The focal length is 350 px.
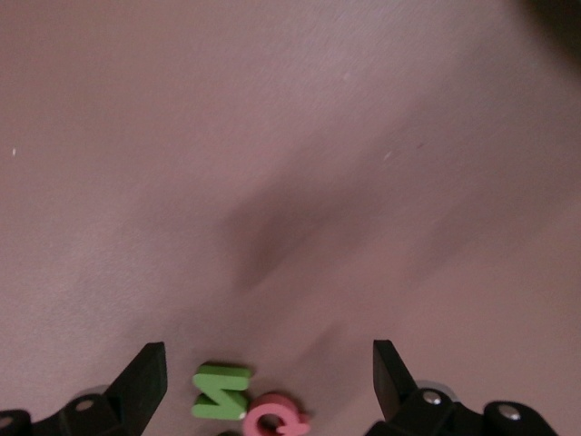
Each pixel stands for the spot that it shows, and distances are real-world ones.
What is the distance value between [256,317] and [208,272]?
0.038 meters

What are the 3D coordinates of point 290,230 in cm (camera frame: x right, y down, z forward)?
(-0.1, 0.6, 19.1)

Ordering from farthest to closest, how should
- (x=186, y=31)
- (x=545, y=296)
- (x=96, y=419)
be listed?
1. (x=545, y=296)
2. (x=186, y=31)
3. (x=96, y=419)

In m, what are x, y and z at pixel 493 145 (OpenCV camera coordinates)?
(0.106, -0.039, 0.184)

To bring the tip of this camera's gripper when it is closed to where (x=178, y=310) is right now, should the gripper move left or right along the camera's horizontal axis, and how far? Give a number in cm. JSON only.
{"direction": "left", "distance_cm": 5.4}

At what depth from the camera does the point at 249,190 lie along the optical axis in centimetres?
18.7

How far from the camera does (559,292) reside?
201 millimetres

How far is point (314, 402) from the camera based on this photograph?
0.699 ft

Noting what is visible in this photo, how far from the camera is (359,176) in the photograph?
7.33 inches

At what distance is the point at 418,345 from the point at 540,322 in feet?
0.240

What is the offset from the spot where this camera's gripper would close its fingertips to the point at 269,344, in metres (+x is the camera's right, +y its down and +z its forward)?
(-0.003, 0.013, 0.041)

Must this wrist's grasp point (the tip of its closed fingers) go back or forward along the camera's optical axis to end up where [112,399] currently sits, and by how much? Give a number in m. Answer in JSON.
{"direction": "back", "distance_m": 0.052}

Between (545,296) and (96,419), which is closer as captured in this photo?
(96,419)

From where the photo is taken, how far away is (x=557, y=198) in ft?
0.624

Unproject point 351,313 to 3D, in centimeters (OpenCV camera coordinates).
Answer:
(3.4, 5.4, 20.2)

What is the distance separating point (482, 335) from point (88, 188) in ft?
0.778

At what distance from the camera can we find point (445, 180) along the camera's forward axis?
0.615 ft

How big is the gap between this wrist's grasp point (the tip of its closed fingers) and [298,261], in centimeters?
5.0

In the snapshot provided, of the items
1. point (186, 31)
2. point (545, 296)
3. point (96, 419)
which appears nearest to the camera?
point (96, 419)

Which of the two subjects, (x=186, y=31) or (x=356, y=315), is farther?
(x=356, y=315)

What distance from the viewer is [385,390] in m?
0.128

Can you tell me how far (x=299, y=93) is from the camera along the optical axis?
17.7 cm

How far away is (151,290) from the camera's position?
19.7 cm

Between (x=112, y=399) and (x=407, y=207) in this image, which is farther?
(x=407, y=207)

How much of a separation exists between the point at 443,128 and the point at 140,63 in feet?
0.517

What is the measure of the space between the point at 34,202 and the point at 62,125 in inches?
1.73

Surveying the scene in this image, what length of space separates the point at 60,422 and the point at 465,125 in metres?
0.206
